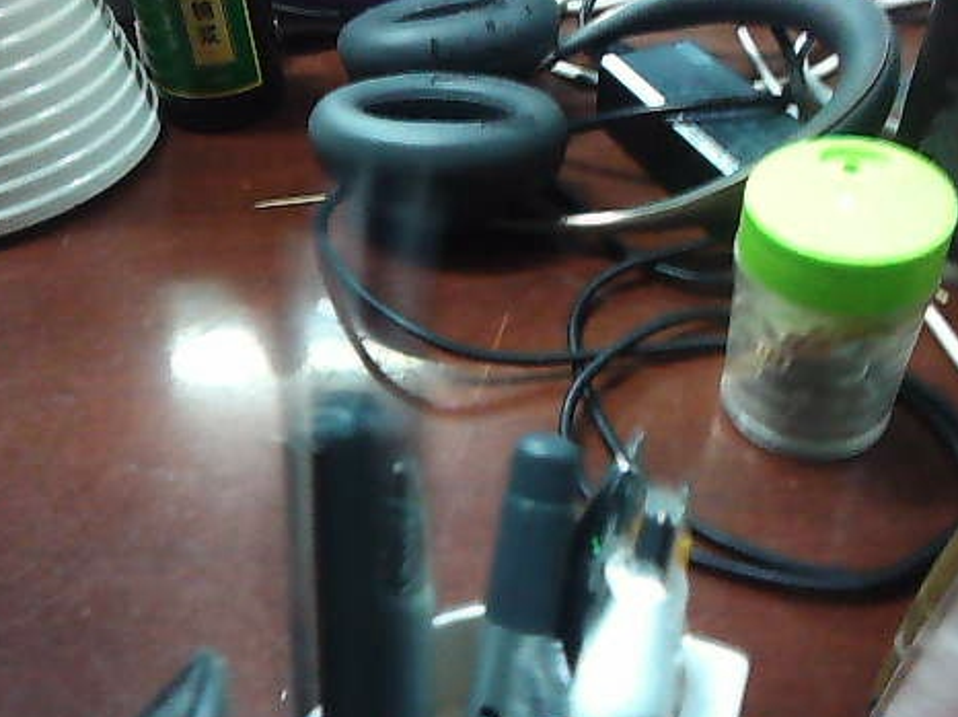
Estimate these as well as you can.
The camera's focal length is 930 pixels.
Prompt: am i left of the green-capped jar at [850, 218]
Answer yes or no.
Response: Yes

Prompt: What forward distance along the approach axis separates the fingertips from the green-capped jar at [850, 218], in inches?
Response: Roughly 5.8 inches

